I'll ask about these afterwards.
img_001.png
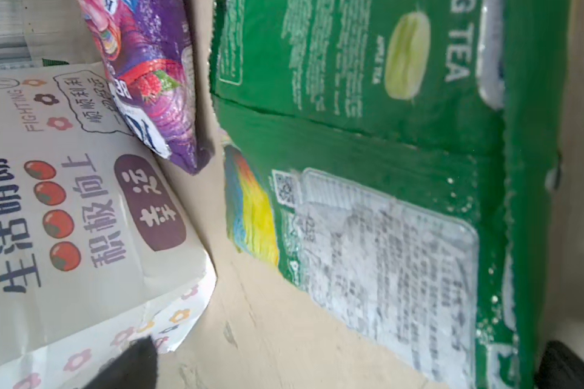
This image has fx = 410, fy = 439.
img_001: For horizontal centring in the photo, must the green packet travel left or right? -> left
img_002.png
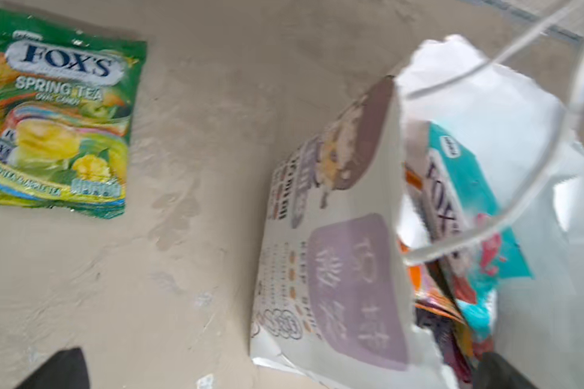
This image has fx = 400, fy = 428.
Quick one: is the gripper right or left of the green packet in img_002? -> right
